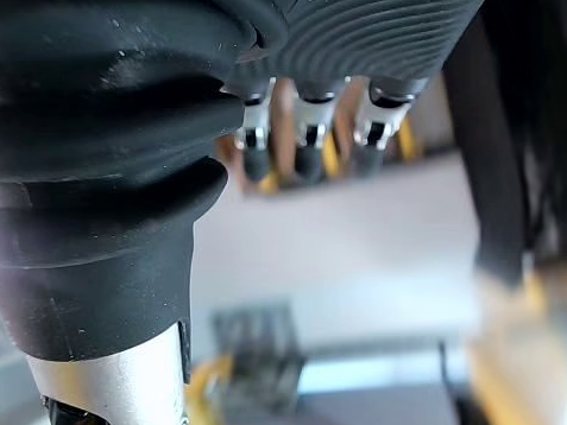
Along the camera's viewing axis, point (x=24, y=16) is 1.5 inches out.
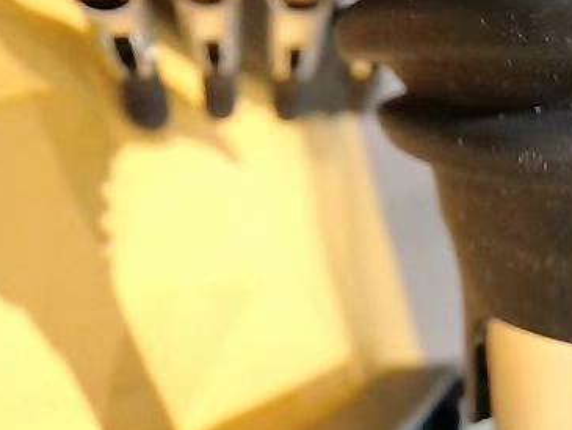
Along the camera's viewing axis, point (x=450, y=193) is 2.3 inches out.
